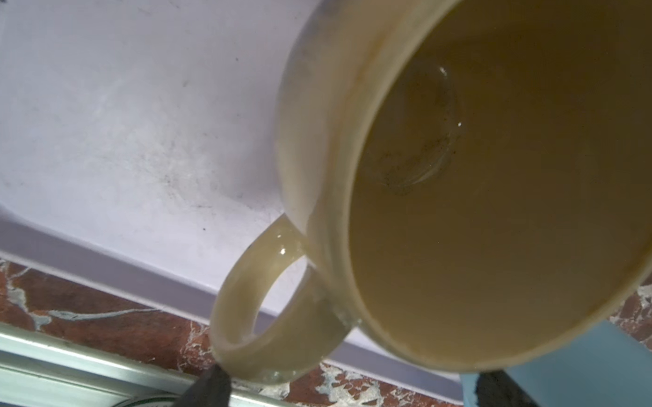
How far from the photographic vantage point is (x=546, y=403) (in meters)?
0.116

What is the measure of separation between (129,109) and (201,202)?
1.66 inches

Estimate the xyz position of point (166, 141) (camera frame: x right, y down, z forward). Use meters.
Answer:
(-0.063, -0.023, 0.131)

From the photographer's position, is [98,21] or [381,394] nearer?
[98,21]

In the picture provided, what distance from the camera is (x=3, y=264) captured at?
143 mm

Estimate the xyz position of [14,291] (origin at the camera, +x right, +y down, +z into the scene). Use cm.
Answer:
(-13.5, 3.6, 14.9)

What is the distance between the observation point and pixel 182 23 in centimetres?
11.6

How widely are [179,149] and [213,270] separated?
5.5 centimetres

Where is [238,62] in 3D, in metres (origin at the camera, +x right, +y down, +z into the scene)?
(-0.033, -0.051, 0.123)

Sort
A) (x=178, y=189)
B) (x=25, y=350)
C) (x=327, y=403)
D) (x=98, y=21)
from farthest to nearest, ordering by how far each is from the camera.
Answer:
(x=327, y=403)
(x=25, y=350)
(x=178, y=189)
(x=98, y=21)

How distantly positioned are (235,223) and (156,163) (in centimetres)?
3.9

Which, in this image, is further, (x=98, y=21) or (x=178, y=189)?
(x=178, y=189)

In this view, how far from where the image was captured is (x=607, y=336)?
12.7cm

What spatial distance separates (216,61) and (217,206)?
56 mm

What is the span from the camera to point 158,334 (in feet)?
0.550

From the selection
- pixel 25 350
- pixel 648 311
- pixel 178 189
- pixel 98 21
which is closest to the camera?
pixel 98 21

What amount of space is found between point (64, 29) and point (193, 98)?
0.043 m

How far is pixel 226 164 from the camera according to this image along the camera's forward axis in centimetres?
13.7

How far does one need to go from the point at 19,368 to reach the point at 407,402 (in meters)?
0.217

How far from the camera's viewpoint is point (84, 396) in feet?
0.571

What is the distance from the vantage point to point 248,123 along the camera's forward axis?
132 mm

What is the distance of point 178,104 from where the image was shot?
0.414ft

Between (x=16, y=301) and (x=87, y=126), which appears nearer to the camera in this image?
(x=87, y=126)
